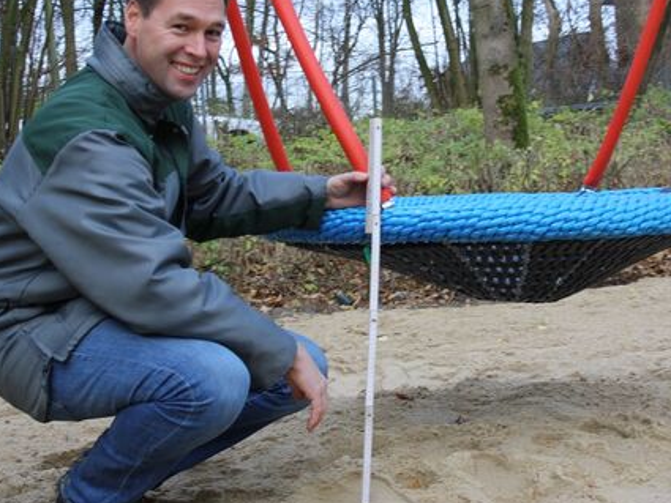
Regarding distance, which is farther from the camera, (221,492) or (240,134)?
(240,134)

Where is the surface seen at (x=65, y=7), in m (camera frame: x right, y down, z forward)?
(-2.69, -2.44, 9.81)

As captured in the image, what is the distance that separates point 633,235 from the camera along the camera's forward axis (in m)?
2.15

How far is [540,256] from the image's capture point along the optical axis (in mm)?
2233

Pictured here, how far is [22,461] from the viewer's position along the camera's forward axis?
2.79 m

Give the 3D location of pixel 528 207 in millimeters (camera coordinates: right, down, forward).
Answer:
(423, -97, 2109)

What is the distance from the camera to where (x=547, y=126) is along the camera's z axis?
28.4ft

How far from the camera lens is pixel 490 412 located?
9.42 feet

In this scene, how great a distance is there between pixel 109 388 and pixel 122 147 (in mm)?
447

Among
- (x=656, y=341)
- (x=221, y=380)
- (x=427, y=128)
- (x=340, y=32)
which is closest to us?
(x=221, y=380)

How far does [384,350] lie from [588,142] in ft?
12.5

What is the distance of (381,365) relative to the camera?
3.84 m

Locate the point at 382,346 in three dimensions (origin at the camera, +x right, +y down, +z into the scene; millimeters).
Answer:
(206, 411, 4204)

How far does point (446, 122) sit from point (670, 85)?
358 inches

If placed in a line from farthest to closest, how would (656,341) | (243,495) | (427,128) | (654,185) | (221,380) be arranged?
(427,128) > (654,185) > (656,341) > (243,495) > (221,380)

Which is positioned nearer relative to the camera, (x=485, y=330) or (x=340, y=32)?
(x=485, y=330)

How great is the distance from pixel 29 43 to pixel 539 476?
343 inches

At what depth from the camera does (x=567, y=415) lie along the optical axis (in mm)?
2757

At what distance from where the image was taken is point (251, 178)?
236 centimetres

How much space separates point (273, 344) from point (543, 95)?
15.6 meters

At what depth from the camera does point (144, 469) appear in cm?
189

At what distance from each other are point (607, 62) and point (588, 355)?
14.9 metres

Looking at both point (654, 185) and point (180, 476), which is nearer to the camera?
point (180, 476)
